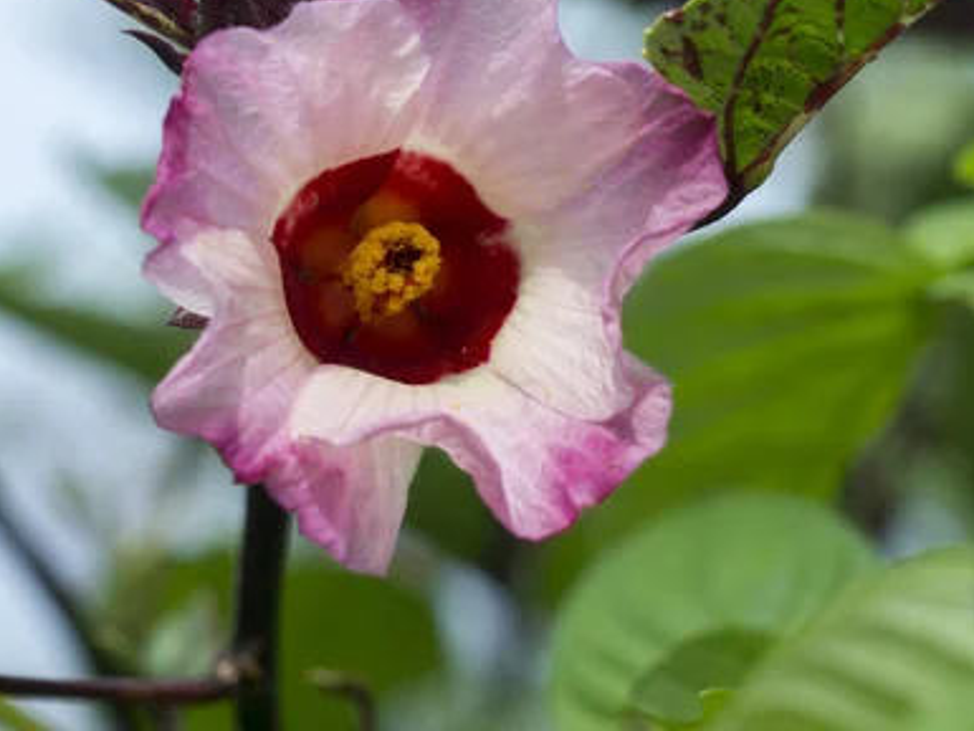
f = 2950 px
What distance is the thin branch near (89, 686) from the camera at?
Answer:
Approx. 41.0 centimeters.
What depth would a depth sensor at the camera report for the point at (451, 102)?
Answer:
Approx. 38.8 centimeters.
distance from camera to the hibiscus petal near (497, 438)?
Answer:
Approx. 37.4 centimeters.
the depth at the dark red flower throat near (395, 269)?
Answer:
Approx. 41.4 centimeters.
